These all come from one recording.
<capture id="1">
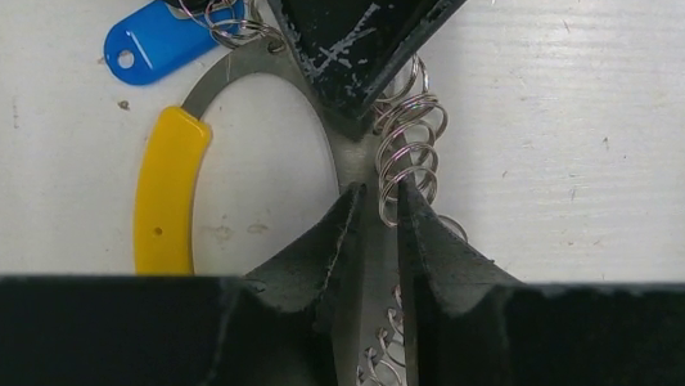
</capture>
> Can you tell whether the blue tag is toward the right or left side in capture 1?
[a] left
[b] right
a
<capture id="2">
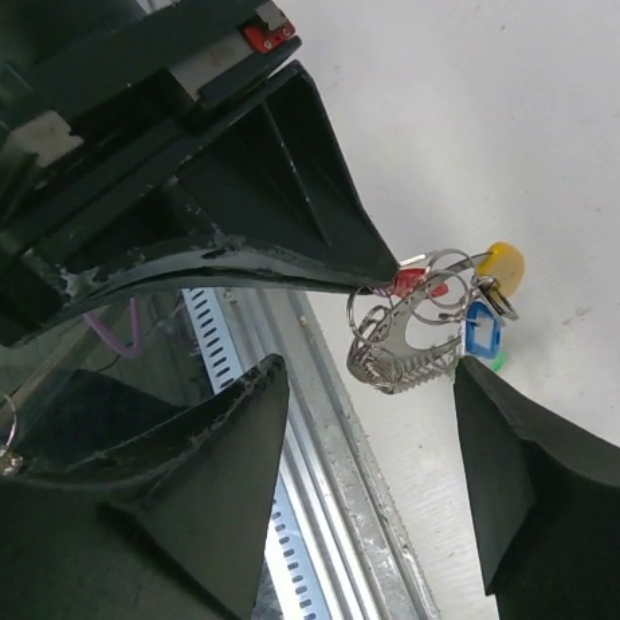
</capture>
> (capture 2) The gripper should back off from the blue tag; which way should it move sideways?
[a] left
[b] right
a
